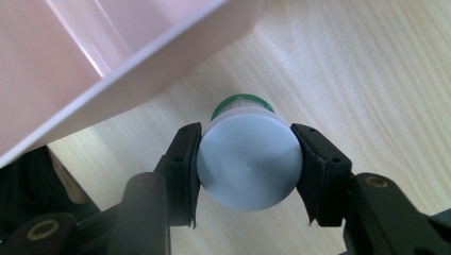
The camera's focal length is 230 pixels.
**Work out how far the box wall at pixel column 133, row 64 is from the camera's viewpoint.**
Approximately 7 centimetres.

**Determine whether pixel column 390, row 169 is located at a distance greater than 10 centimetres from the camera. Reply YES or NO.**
YES.

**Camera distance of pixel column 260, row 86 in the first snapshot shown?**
Approximately 19 centimetres.

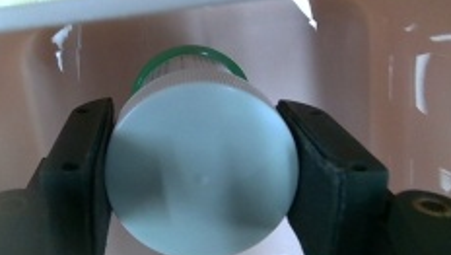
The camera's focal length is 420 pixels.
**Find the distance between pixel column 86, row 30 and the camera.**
Approximately 17 centimetres.

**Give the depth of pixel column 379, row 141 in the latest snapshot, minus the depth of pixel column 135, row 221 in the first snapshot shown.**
14 centimetres.

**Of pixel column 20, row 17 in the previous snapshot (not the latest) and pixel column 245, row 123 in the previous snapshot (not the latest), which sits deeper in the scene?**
Pixel column 20, row 17 in the previous snapshot (not the latest).

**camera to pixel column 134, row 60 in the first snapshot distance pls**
Approximately 7 centimetres.

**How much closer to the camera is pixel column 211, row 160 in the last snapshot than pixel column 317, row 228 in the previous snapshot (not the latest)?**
13 centimetres.

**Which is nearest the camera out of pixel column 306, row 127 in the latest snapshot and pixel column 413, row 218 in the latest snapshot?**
Pixel column 413, row 218 in the latest snapshot.

